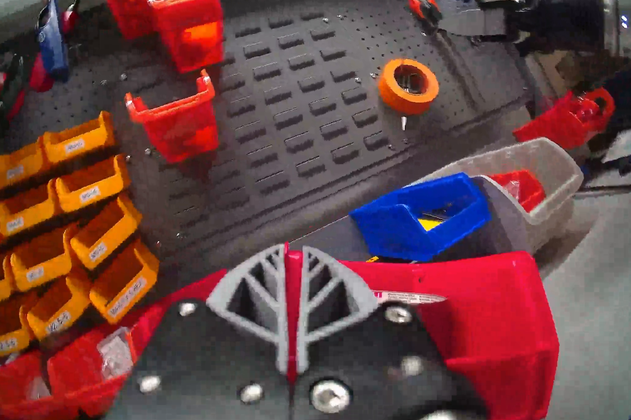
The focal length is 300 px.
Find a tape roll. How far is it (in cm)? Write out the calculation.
Pixel: (410, 102)
Opposite edges: (382, 70), (431, 101)
Size in pixels = √((431 − 382)² + (101 − 70)²) = 58 px
Actual size ≈ 11.1 cm
Distance = focal length × actual size / size in pixels = 300 × 11.1 / 58 = 57.4 cm
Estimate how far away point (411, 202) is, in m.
0.48
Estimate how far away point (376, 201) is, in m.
0.51
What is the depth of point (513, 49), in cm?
72.0
